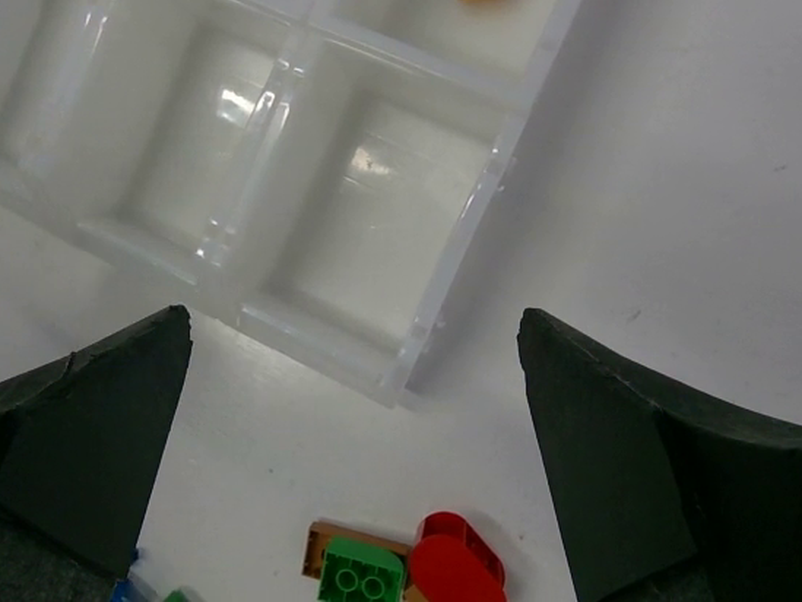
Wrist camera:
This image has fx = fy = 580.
left/right shift for the white tray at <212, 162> ... Left by 10 centimetres.
approach-axis distance from fingertips to the white tray ... 21 centimetres.
claw tip to the green brick at <363, 572> distance ... 26 centimetres.
